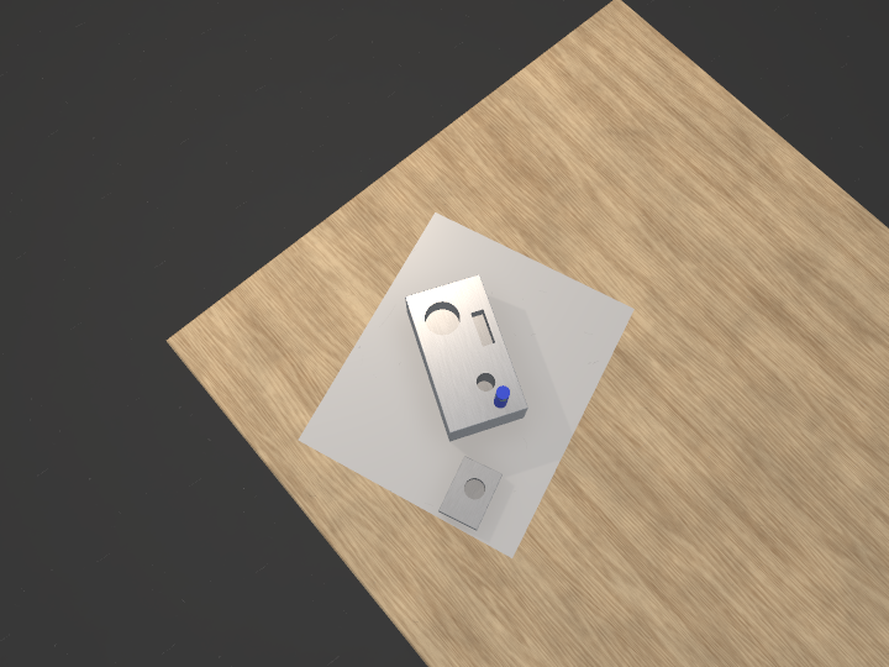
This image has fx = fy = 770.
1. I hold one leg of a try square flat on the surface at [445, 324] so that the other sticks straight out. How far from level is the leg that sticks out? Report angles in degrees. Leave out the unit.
90
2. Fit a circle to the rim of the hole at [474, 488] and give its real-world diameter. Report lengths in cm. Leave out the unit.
2
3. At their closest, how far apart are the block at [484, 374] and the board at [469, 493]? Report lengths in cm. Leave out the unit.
2
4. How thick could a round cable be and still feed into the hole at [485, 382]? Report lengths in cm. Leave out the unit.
2
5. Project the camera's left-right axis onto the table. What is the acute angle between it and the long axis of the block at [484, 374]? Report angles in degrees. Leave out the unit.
72
